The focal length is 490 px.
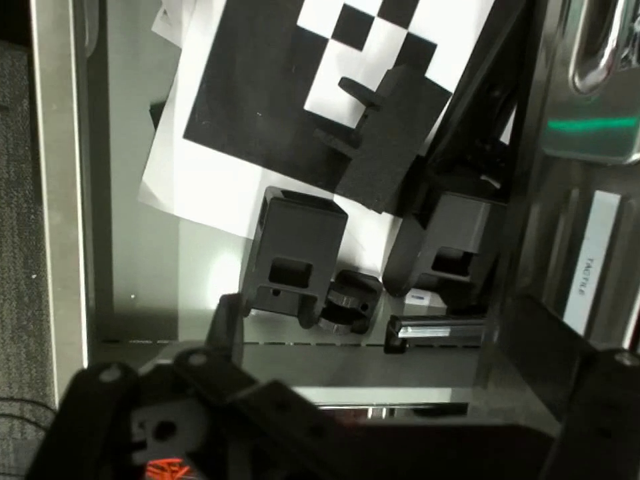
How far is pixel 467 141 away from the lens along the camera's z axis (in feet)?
1.019

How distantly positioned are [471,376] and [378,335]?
2.53 inches

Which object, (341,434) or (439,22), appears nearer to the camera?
(341,434)

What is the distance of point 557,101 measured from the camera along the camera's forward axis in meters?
0.221

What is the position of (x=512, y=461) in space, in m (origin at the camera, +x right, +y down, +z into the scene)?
(0.034, 0.039, 0.088)

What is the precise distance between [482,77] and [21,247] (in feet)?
3.264

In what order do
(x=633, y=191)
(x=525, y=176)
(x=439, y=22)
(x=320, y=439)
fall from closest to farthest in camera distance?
(x=320, y=439)
(x=633, y=191)
(x=525, y=176)
(x=439, y=22)

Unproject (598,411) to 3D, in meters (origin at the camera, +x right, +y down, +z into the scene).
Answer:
(0.051, 0.032, 0.094)

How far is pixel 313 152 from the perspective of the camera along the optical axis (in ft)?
1.000

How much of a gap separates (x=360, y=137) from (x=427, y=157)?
5.6 centimetres

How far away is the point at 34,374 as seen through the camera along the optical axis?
1.053m

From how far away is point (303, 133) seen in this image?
30.0cm

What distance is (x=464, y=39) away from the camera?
0.990ft

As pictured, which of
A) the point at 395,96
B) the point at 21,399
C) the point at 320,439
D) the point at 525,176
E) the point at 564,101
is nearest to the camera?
the point at 320,439

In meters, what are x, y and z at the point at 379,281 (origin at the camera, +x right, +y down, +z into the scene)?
(0.039, 0.028, 0.330)

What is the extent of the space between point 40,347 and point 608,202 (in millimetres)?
1146

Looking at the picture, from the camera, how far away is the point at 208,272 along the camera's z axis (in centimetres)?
31.6

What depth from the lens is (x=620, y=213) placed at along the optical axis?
186 millimetres

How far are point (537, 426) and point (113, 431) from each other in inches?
7.97

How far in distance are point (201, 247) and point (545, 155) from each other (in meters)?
0.200

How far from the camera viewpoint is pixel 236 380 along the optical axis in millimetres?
105

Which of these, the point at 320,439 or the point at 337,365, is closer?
the point at 320,439

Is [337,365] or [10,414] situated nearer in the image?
[337,365]
